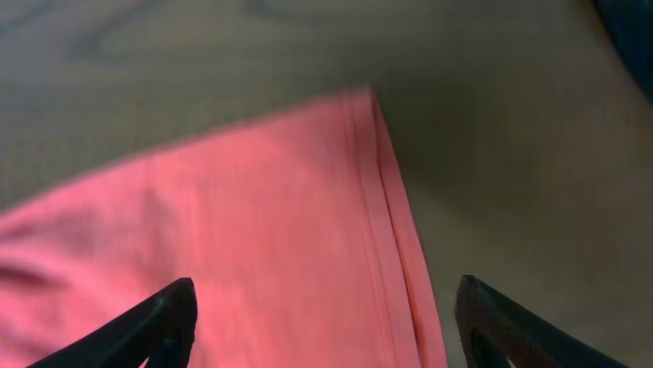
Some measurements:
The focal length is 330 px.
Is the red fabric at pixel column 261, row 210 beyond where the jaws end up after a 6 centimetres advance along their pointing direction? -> yep
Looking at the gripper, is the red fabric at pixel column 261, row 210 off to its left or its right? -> left
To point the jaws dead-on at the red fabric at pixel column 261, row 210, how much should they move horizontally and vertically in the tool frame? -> left 4.0 centimetres, down 3.3 centimetres
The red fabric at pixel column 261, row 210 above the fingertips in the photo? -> yep
